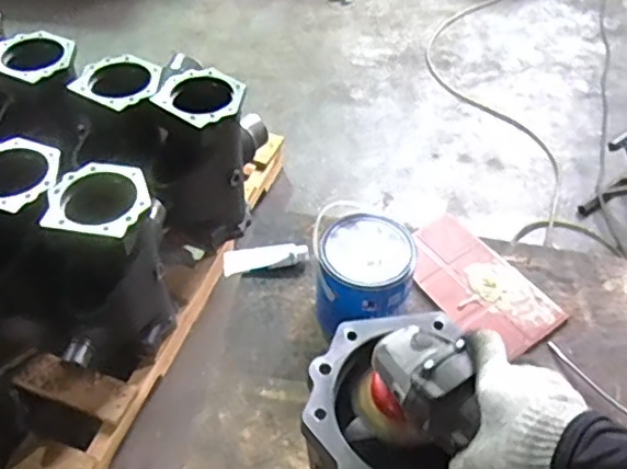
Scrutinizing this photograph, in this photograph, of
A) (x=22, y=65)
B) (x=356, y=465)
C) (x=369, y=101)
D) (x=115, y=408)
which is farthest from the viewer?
(x=369, y=101)

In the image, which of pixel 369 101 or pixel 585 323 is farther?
pixel 369 101

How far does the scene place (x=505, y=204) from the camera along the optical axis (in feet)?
6.672

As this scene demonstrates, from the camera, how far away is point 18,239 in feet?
4.033

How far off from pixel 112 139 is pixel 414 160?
1059 mm

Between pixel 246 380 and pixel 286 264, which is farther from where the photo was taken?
pixel 286 264

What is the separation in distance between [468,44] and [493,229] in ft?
3.325

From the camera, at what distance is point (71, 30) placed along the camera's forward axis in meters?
2.662

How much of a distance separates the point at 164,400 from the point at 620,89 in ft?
6.537

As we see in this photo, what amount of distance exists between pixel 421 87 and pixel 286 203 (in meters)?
0.820

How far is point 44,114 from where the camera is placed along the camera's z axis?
153.9 centimetres

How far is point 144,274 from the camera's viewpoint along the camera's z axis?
51.13 inches

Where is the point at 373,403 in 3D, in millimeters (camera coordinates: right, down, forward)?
(54, 152, 592)

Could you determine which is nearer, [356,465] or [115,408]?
[356,465]

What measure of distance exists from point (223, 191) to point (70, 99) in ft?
1.317

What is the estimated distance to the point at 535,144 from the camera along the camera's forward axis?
2.248 m

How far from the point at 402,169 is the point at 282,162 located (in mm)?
395

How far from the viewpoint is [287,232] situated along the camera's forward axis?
49.68 inches

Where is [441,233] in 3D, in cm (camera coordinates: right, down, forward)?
(23.6, -0.1, 122.0)

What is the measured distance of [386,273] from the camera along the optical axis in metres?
1.007

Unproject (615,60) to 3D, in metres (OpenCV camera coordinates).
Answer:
(1.203, -0.692, 2.633)

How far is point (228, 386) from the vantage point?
3.402 ft

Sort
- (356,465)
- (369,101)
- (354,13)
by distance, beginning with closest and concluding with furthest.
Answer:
(356,465) < (369,101) < (354,13)
